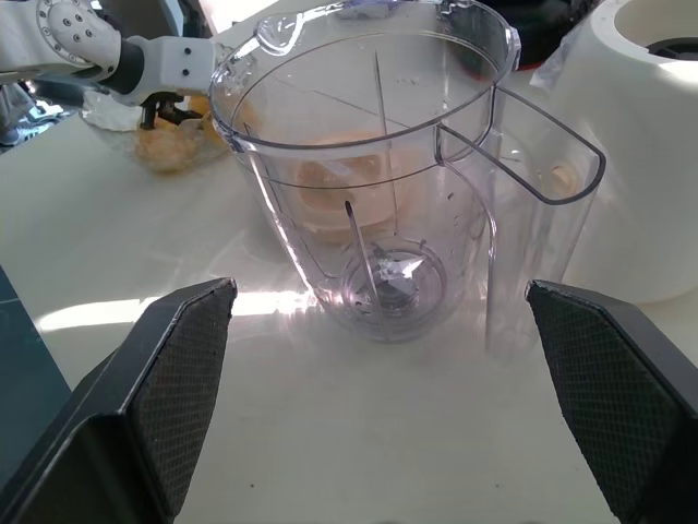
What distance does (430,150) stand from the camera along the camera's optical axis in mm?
144

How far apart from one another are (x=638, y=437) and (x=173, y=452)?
0.070 m

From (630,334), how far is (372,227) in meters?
0.116

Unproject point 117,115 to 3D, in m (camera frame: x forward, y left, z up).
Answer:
(0.490, 0.261, 0.168)

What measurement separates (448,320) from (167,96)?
0.338 m

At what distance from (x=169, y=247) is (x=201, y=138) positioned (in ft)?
0.404

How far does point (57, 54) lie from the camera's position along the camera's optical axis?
32.5 centimetres

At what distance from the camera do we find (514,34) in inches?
6.47

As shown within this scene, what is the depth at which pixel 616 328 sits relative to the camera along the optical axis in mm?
70

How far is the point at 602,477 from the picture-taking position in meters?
0.071

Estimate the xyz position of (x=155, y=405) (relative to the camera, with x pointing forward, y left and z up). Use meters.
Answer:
(0.061, 0.027, -0.021)

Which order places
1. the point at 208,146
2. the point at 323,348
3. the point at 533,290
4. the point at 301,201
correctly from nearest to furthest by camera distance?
the point at 533,290 < the point at 301,201 < the point at 323,348 < the point at 208,146

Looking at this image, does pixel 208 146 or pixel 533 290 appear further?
pixel 208 146

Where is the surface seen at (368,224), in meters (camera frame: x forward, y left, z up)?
(0.174, -0.010, 0.015)

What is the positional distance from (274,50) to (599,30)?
0.544 feet

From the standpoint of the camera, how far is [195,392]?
0.247 feet

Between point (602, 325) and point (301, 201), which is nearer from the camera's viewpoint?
point (602, 325)

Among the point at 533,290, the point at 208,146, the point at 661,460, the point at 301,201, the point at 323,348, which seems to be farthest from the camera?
the point at 208,146

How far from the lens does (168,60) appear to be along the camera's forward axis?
0.384 meters

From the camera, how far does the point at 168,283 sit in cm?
37.1

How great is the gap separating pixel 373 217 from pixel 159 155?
13.82 inches

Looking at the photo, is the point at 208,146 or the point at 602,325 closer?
the point at 602,325

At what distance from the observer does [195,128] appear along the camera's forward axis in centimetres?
44.0
